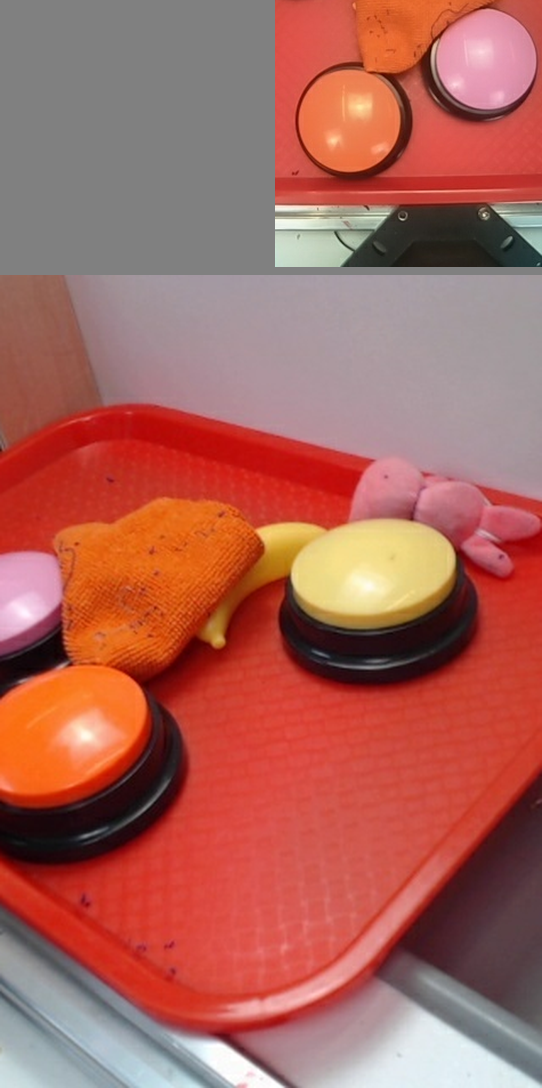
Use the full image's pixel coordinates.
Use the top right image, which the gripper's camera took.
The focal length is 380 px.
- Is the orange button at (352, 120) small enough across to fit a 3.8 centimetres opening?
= no
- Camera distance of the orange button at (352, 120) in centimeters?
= 27.0
